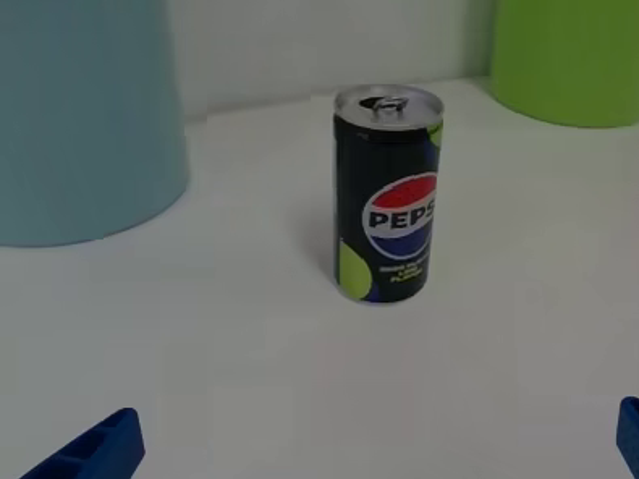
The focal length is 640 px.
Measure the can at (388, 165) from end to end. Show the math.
Real span ≈ 11.0 cm
Edges: (388, 86), (388, 301)
Span in pixels = 301 - 86 = 215 px
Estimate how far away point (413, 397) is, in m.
0.281
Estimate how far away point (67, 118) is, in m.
0.338
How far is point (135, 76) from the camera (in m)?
0.355
